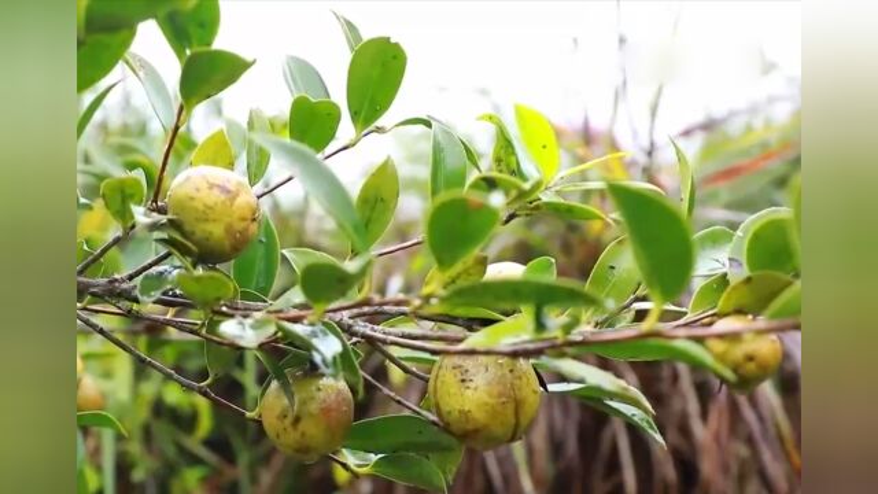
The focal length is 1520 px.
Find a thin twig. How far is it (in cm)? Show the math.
Location: (161, 367)
Edges: (77, 317), (258, 420)
Apparent span = sqrt((258 - 77)^2 + (420 - 317)^2) = 208 px
Physical span: about 7.7 cm
Depth = focal length * physical span / apparent span = 1520 * 7.7 / 208 = 56.3 cm
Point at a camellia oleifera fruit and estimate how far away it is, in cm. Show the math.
Location: (484, 398)
Edges: (428, 387), (538, 408)
Apparent span = sqrt((538 - 428)^2 + (408 - 387)^2) = 112 px
Physical span: about 3.6 cm
Depth = focal length * physical span / apparent span = 1520 * 3.6 / 112 = 48.9 cm
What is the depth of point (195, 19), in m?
0.48
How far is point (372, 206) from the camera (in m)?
0.52
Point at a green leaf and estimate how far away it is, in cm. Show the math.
Location: (521, 294)
Edges: (445, 295), (602, 302)
Apparent span = sqrt((602 - 445)^2 + (302 - 295)^2) = 157 px
Physical span: about 4.5 cm
Depth = focal length * physical span / apparent span = 1520 * 4.5 / 157 = 43.6 cm
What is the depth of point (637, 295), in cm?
54.2
